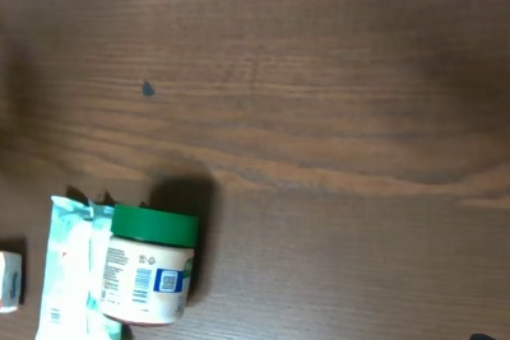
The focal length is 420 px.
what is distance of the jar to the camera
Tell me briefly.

Roughly 293 millimetres from the viewpoint.

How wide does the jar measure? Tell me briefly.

My estimate is 62 millimetres.

